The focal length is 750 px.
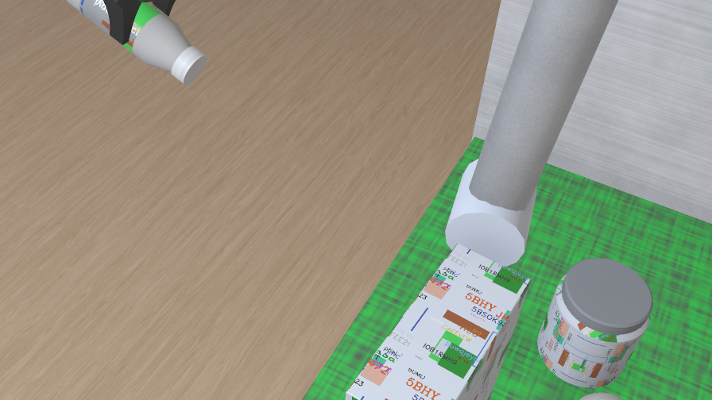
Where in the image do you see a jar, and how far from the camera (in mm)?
[594,322], 672 mm

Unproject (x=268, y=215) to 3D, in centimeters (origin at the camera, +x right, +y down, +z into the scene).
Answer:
(-21.8, 3.9, 187.5)

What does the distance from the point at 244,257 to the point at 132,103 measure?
0.68 metres

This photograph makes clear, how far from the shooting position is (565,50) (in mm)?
488

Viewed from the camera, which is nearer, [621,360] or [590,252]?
[621,360]

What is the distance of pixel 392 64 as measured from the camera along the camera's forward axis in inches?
92.45

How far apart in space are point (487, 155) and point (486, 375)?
17.8 cm

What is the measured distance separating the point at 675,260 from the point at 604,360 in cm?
22.9

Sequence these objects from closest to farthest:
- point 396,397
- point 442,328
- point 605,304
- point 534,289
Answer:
point 396,397
point 442,328
point 605,304
point 534,289

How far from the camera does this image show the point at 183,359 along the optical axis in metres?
1.58

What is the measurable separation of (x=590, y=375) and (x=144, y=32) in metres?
0.51

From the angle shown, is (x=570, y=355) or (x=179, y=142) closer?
(x=570, y=355)

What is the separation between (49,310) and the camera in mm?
1646

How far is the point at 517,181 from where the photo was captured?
57.8 cm

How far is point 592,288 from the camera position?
696mm

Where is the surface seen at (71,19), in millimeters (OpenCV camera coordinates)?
(-927, -590, 2437)

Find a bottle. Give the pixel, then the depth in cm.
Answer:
(152, 39), 59.8 cm

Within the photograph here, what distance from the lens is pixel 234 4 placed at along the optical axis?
2548 millimetres

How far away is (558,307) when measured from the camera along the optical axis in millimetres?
705
